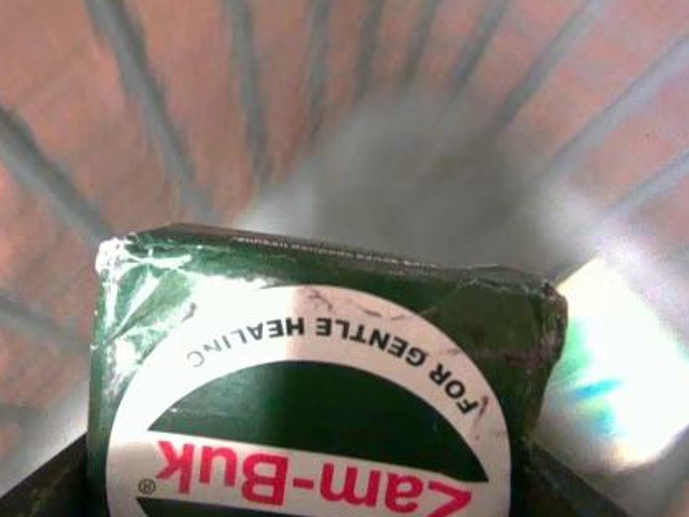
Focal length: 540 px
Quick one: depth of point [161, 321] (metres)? Point [161, 321] is at a depth of 0.069 metres.
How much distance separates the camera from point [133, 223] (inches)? Point [133, 223] lies at roughly 7.3 inches from the camera.
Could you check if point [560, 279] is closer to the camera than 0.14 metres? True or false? False.
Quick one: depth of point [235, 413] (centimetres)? The camera sees point [235, 413] at a depth of 7.0 centimetres.
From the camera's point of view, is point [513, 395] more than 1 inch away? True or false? True.
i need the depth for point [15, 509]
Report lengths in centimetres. Along the camera's viewing axis, point [15, 509] is 6.3 centimetres out.
